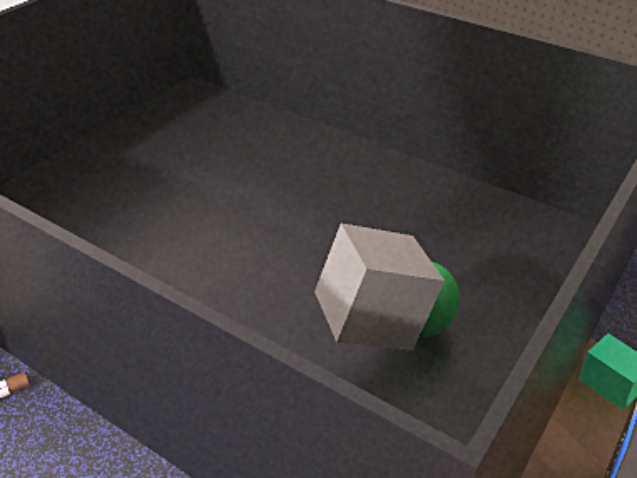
**Question:** What depth does the camera see the cube at column 377, row 288 at (cm)? Digits only.
**Answer:** 34.7

**Question:** I'm wondering how far the spot at column 34, row 62 is from the block at column 614, row 371. Give it in cm. Digits only.
**Answer:** 41.8

**Question:** What is the true 3D distance from the cube at column 377, row 288 to the spot at column 193, row 330 (cm)? Digits only.
**Answer:** 10.0

**Question:** Does the block at column 614, row 371 sit beyond the 20 cm mark from the camera? (yes/no)
**Answer:** yes

